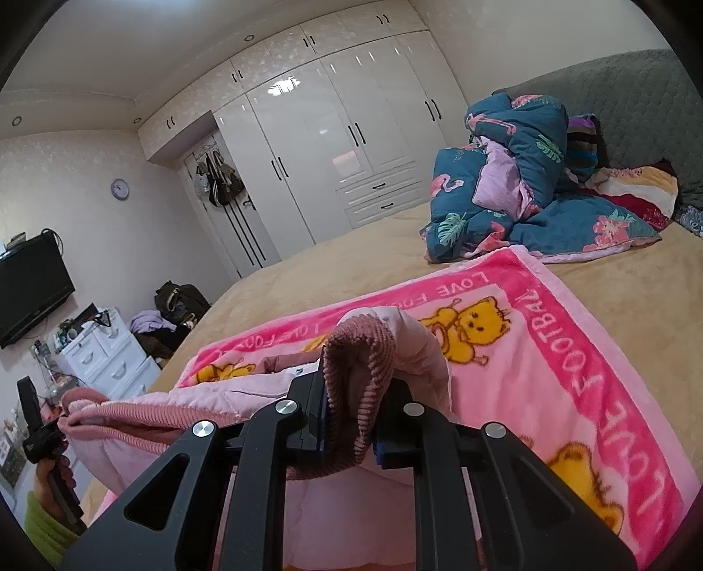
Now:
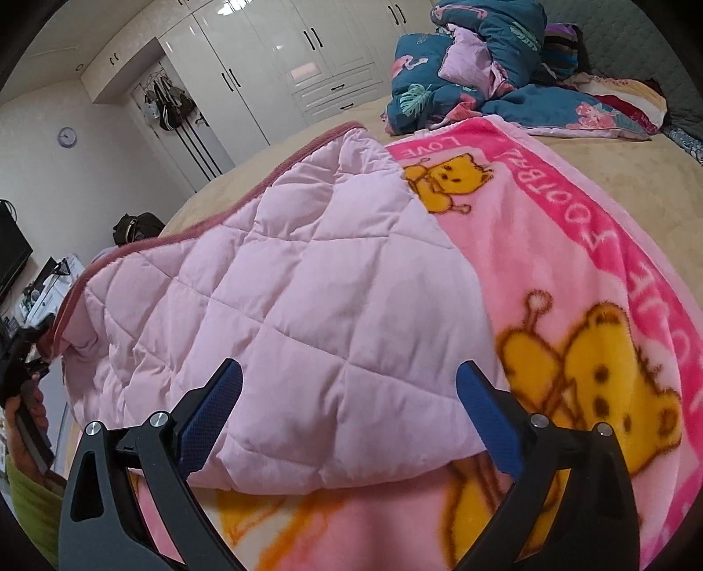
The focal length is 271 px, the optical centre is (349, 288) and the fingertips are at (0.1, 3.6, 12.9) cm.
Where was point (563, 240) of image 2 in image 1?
[555, 388]
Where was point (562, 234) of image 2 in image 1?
[556, 383]
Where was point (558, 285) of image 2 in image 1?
[541, 429]
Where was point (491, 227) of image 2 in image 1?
[501, 379]
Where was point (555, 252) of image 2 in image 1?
[546, 401]
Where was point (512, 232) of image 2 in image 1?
[516, 383]
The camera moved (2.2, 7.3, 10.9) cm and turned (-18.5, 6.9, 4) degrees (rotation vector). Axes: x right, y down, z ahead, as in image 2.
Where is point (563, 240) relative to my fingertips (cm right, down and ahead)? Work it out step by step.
In image 1: (555, 388)
Lens distortion: too large to triangulate
Depth by eye ≈ 21.7 cm
Right of the camera ≈ 22.7 cm
Down from the camera ≈ -5.1 cm
From the fingertips = (right, down, depth) - fingertips = (22.7, -5.1, 21.7) - (0.1, 3.6, 12.9) = (22.6, -8.7, 8.8) cm
Is that point where the fingertips would close? no
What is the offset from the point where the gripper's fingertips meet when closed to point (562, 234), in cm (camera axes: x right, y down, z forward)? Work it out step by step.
In image 1: (556, 383)
Lens distortion: too large to triangulate
Depth by eye ≈ 22.2 cm
Right of the camera ≈ 23.2 cm
Down from the camera ≈ -5.9 cm
From the fingertips = (right, down, depth) - fingertips = (23.2, -5.9, 22.2) - (0.1, 3.6, 12.9) = (23.1, -9.5, 9.3) cm
Is that point where the fingertips would close? no
